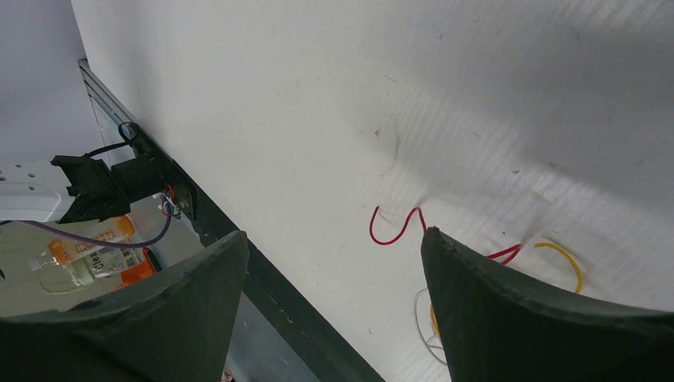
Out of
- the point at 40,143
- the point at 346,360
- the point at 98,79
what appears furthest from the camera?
the point at 40,143

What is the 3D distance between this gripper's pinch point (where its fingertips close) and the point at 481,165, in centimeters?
9.2

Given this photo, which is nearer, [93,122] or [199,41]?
[199,41]

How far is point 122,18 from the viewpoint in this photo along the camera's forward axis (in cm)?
42.7

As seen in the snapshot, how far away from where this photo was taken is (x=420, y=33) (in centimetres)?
17.8

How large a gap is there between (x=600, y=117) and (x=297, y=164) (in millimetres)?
211

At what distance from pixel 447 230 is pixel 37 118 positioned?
2.700 ft

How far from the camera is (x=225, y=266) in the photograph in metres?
0.117

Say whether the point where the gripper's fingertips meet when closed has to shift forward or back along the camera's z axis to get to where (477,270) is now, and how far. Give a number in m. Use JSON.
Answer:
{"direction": "back", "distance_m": 0.055}

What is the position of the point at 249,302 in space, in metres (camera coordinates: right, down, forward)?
(-0.133, 0.163, 0.519)

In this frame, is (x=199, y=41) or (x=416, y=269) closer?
(x=416, y=269)

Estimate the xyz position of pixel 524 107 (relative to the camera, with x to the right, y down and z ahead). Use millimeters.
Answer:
(87, -40, 159)

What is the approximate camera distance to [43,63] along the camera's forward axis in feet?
2.037

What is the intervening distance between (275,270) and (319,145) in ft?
0.661

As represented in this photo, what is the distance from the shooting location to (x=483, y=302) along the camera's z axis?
8.7 cm

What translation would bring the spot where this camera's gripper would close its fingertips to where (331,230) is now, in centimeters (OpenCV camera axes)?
(-0.4, 1.4, 15.0)

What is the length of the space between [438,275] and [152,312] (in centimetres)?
9.2

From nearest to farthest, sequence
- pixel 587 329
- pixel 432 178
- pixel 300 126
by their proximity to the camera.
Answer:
pixel 587 329
pixel 432 178
pixel 300 126

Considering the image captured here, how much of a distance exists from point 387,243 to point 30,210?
444mm

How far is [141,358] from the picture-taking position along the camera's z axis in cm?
6.7

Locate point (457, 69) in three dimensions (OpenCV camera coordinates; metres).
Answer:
(0.061, -0.063, 0.173)

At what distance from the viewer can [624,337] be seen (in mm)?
46

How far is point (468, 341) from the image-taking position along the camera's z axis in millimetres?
97

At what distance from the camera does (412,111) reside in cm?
19.9

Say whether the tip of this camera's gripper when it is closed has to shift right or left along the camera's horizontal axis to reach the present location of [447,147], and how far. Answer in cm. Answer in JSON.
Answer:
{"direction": "right", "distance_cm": 6.3}

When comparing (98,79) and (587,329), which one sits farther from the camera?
(98,79)

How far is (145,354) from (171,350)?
11 millimetres
